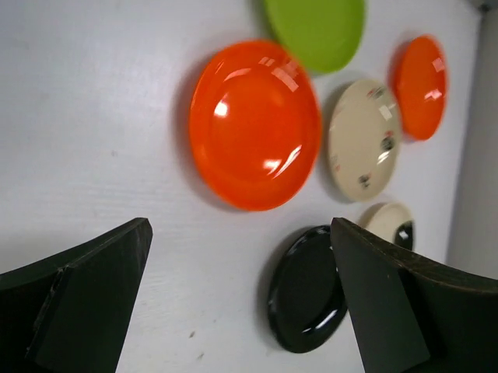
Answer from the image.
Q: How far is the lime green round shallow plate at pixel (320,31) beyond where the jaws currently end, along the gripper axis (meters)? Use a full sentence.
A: The axial distance from the jaws to the lime green round shallow plate at pixel (320,31) is 0.247 m.
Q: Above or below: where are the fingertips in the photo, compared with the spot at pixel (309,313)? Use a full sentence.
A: The fingertips appear above the spot at pixel (309,313) in the photo.
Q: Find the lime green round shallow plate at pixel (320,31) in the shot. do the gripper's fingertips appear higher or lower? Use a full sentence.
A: In the shot, the gripper's fingertips appear lower than the lime green round shallow plate at pixel (320,31).
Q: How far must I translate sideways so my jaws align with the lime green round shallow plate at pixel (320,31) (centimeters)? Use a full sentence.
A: I need to move sideways to line up with the lime green round shallow plate at pixel (320,31), and the move is 8.0 cm to the right.
